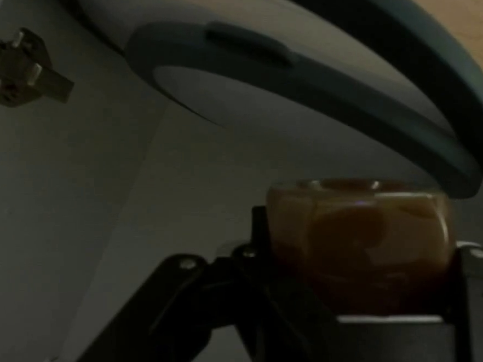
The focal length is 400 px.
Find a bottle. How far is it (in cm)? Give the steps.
Position in the image: (375, 229)
Edge pixels: (271, 246), (454, 246)
Apparent size = 454 - 271 = 183 px
True size ≈ 5.5 cm
Distance from the camera = focal length * true size / apparent size = 400 * 5.5 / 183 = 12.0 cm
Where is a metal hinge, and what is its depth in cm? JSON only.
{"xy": [25, 71], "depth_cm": 24.5}
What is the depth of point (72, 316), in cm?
48.7
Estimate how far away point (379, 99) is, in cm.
19.4
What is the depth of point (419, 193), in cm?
12.1
